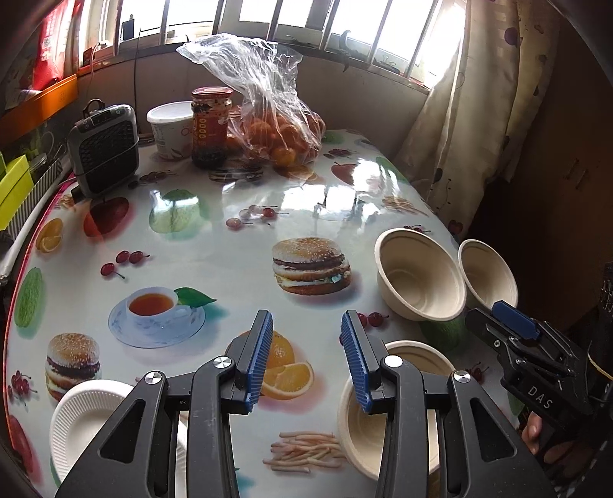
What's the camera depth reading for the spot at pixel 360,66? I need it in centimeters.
47.7 cm
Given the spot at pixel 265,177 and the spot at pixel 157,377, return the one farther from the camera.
The spot at pixel 265,177
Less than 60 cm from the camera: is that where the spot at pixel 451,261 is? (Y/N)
Y
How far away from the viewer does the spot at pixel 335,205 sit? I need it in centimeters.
36.1 cm
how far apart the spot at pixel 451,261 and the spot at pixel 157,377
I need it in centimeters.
31.9 cm
